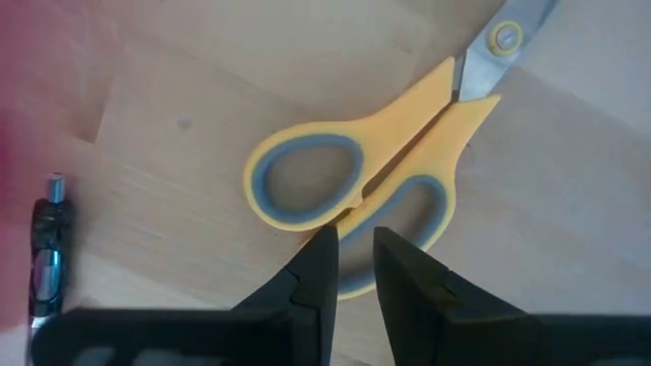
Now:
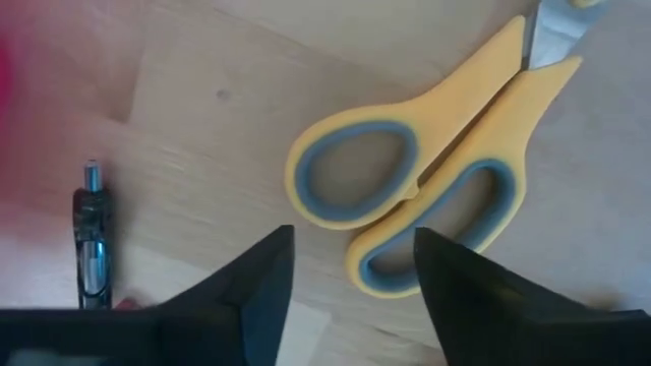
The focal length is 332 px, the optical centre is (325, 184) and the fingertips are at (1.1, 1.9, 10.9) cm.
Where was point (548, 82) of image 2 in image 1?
[474, 114]
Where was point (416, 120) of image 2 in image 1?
[363, 137]
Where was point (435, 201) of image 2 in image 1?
[378, 210]
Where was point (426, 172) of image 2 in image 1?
[369, 185]
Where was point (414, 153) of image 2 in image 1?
[360, 166]
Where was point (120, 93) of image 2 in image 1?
[90, 116]
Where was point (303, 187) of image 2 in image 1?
[260, 191]
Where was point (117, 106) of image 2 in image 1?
[86, 127]
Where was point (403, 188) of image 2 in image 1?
[349, 197]
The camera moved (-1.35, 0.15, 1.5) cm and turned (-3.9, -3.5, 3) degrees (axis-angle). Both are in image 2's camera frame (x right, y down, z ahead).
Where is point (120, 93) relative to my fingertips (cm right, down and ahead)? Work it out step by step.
Match in image 1: (90, 116)
Lens distortion: small, but the parallax is too slight for a reliable depth
Depth by eye: about 11.4 cm
Right of the camera = (x - centre x) * depth / focal length = (120 - 325) * 11.4 / 332 = -7.0 cm
Down from the camera = (y - centre y) * depth / focal length = (93 - 184) * 11.4 / 332 = -3.1 cm
From the fingertips = (right, down, depth) - fingertips = (-7.0, -3.1, 11.4) - (1.1, 1.9, 10.9) = (-8.1, -5.0, 0.5) cm
Between the fingers? no
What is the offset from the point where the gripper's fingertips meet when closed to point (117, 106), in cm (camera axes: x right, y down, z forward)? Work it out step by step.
Match in image 1: (86, 127)
Lens distortion: small
Without the rotation = (86, 127) rotated by (3.9, 3.5, -3) degrees = (110, 118)
Parallax in y = 118 - 106 = 12 px
Pixels from centre = 118 - 184 = -66 px
Depth = (focal length * move down - pixels from centre * move ahead) / parallax = (332 * 0.15 - (-66) * 1.5) / 12 = (49.8 - (-99)) / 12 = 148.8 / 12 = 12.4 cm
Right of the camera = (x - centre x) * depth / focal length = (117 - 325) * 12.4 / 332 = -7.8 cm
Down from the camera = (y - centre y) * depth / focal length = (106 - 184) * 12.4 / 332 = -2.9 cm
From the fingertips = (right, down, depth) - fingertips = (-7.8, -2.9, 12.4) - (1.1, 1.9, 10.9) = (-8.9, -4.8, 1.5) cm
Between the fingers? no
